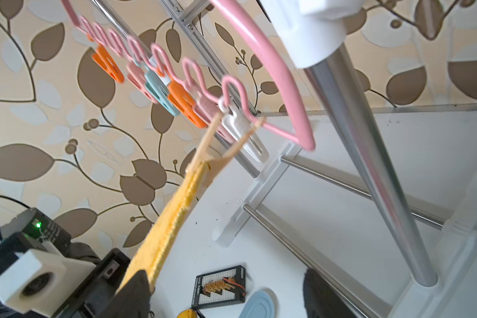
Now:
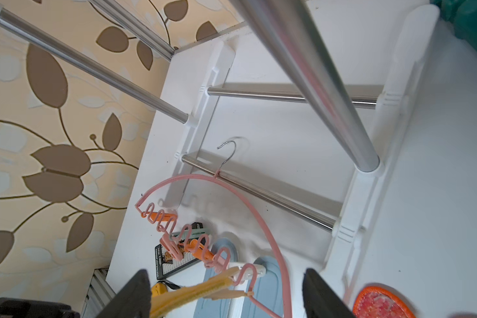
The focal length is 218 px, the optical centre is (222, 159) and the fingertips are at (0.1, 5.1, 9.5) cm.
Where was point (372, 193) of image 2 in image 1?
[426, 308]
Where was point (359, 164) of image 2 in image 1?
[416, 275]
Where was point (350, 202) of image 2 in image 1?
[400, 308]
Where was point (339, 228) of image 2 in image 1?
out of view
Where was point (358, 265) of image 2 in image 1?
out of view
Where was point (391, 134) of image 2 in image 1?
[454, 259]
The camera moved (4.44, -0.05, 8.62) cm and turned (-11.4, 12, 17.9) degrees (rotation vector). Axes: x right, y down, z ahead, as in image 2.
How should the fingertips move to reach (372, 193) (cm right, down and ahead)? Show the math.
Match in image 1: (426, 308)
Lens distortion: small
Without the rotation = (426, 308) rotated by (11.4, -12, -17.9) degrees = (364, 189)
Shift in x = 364 - 372 = -8 px, too small to triangulate
Depth: about 25.2 cm
Right of the camera: about 17.3 cm
Down from the camera: about 3.6 cm
Offset = (right, down, depth) - fingertips = (17.3, 3.6, 25.2) - (0.1, 5.1, 9.5) = (17.2, -1.5, 15.7) cm
Is that point where the fingertips would close? no
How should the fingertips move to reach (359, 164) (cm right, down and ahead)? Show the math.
Match in image 1: (416, 275)
Lens distortion: small
Without the rotation = (416, 275) rotated by (11.4, -12, -17.9) degrees = (354, 167)
Shift in x = 354 - 359 = -5 px, too small to triangulate
Depth: about 22.6 cm
Right of the camera = (x - centre x) * depth / focal length = (359 - 222) * 22.6 / 218 = 14.2 cm
Down from the camera = (y - centre y) * depth / focal length = (164 - 159) * 22.6 / 218 = 0.5 cm
Offset = (right, down, depth) - fingertips = (14.2, 0.5, 22.6) - (0.1, 5.1, 9.5) = (14.1, -4.6, 13.1) cm
Is that point where the fingertips would close? no
